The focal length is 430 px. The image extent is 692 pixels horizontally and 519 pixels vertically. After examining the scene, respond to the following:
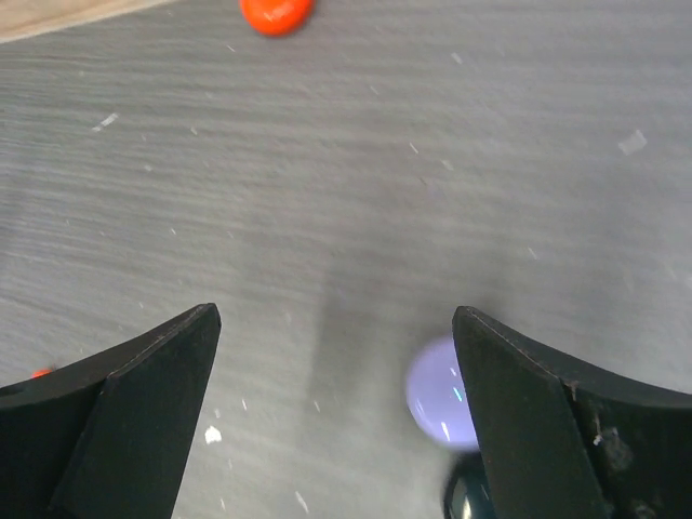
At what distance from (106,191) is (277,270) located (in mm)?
152

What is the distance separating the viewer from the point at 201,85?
0.963ft

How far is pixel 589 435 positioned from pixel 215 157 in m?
0.26

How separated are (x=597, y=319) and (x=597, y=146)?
0.09m

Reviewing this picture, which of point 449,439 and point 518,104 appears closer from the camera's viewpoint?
point 449,439

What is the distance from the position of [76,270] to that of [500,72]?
305mm

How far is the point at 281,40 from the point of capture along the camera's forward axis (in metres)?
0.28

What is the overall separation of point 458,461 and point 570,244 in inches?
4.64

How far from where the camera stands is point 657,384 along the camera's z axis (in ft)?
0.61

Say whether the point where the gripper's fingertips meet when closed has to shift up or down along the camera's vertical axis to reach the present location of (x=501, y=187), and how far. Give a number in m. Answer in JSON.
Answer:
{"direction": "up", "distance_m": 0.058}

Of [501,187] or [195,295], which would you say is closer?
[501,187]

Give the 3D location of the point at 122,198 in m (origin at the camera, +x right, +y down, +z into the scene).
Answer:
(-0.154, -0.047, 0.298)

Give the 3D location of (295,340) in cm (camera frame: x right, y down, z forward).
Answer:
(-2.5, 4.3, 24.1)

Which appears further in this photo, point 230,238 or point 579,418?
point 230,238

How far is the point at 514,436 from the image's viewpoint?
0.10 meters

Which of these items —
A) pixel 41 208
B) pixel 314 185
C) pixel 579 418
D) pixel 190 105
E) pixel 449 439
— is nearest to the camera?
pixel 579 418

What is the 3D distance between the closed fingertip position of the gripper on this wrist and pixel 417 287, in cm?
8.7

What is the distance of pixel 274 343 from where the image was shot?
0.24m

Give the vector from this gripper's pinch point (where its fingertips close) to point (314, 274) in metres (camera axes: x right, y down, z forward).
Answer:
(-0.013, -0.012, 0.095)

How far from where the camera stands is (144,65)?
1.030 feet

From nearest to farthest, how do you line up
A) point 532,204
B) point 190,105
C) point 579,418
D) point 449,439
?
1. point 579,418
2. point 449,439
3. point 532,204
4. point 190,105

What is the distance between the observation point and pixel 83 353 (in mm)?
286

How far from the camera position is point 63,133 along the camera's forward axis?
329 mm

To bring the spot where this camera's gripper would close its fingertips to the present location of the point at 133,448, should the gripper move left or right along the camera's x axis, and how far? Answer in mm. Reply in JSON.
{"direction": "left", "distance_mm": 43}

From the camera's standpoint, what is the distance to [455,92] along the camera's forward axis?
0.24m

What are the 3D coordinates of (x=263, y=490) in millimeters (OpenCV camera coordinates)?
(-42, 124, 231)

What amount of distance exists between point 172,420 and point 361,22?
25.1 centimetres
